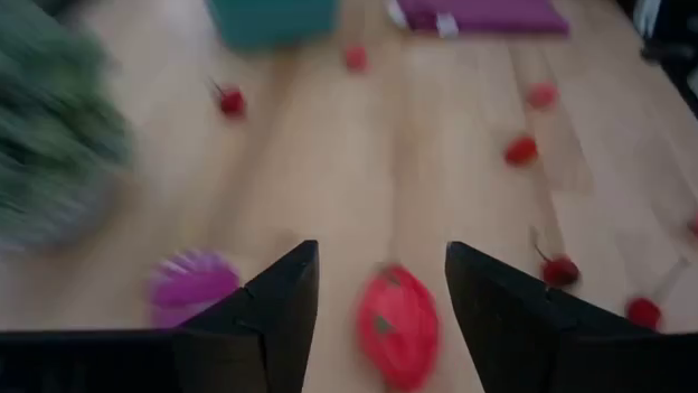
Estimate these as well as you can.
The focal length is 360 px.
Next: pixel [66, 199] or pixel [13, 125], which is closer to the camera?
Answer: pixel [13, 125]
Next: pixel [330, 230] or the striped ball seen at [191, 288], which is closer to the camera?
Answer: striped ball seen at [191, 288]
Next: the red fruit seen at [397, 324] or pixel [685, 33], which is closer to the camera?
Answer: red fruit seen at [397, 324]
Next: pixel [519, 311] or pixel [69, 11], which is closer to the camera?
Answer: pixel [519, 311]
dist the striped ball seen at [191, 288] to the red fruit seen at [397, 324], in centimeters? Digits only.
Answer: 11.4
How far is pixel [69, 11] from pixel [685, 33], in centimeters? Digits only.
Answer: 80.3
